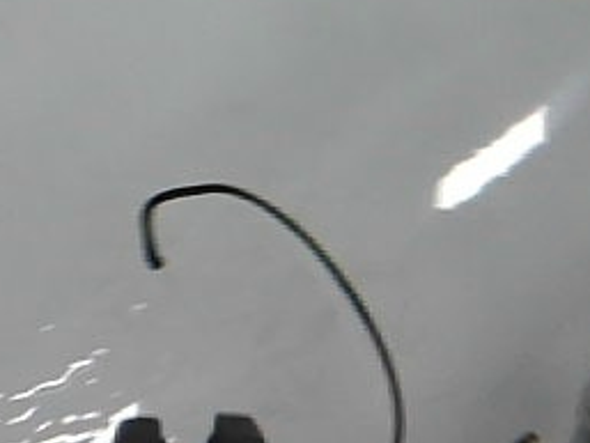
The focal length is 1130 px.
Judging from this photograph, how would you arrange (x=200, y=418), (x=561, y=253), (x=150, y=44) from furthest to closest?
(x=561, y=253)
(x=150, y=44)
(x=200, y=418)

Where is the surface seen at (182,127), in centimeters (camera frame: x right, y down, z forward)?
(-3.2, -2.7, 32.1)

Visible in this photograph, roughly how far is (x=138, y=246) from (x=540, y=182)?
0.443 feet

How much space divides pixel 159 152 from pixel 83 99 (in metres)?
0.03

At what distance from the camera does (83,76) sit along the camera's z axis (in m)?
0.31

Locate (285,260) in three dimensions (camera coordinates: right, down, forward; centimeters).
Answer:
(-0.3, 1.1, 32.1)

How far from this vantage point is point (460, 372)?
13.06 inches

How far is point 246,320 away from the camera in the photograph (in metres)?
0.31

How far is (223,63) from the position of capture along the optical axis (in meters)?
0.33

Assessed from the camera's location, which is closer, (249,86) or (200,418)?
(200,418)

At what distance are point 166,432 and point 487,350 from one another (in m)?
0.24

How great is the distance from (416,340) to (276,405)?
0.05m

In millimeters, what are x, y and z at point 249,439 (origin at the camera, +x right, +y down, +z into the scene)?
(-4, 20, 106)

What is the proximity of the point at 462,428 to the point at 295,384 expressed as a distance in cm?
5.1

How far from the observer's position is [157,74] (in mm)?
323

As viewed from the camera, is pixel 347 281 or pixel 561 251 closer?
pixel 347 281

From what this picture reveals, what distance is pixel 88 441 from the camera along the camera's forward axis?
282 millimetres

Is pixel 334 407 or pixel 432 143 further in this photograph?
pixel 432 143

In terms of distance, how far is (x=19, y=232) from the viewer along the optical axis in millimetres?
291

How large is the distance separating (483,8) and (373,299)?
0.370ft

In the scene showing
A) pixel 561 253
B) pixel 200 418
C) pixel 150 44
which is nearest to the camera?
pixel 200 418

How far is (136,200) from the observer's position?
0.31 meters

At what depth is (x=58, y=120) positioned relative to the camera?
1.003 ft
